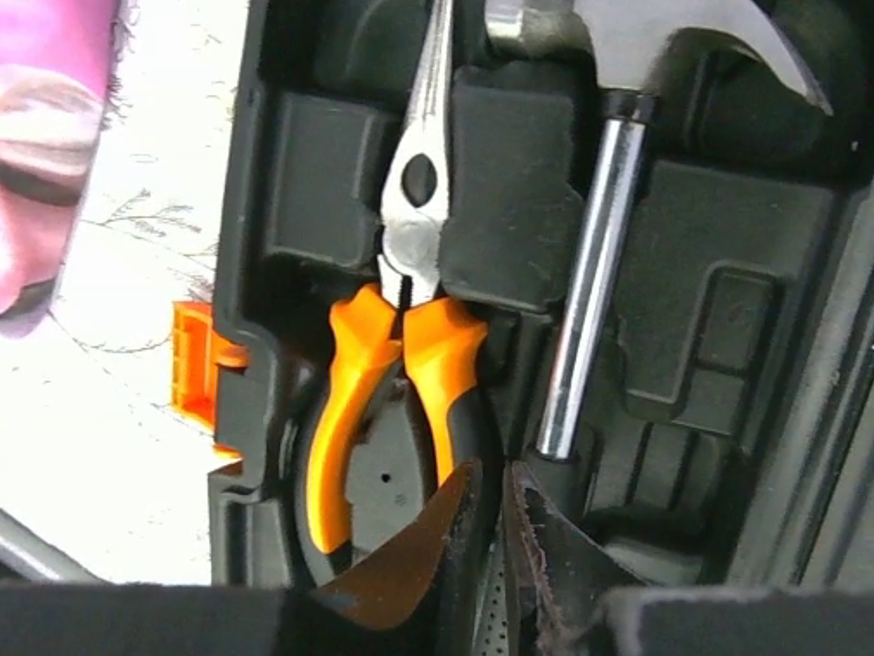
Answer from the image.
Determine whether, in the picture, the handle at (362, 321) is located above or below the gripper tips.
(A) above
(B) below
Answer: (A)
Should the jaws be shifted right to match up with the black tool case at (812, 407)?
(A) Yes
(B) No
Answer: (A)
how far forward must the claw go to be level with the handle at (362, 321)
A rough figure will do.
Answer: 4 cm
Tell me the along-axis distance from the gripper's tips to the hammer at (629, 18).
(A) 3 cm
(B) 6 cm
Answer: (B)
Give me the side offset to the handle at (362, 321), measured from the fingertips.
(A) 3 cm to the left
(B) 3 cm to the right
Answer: (A)
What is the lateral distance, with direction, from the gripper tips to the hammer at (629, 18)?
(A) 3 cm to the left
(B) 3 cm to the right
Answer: (B)
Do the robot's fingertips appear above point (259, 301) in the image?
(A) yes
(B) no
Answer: (B)
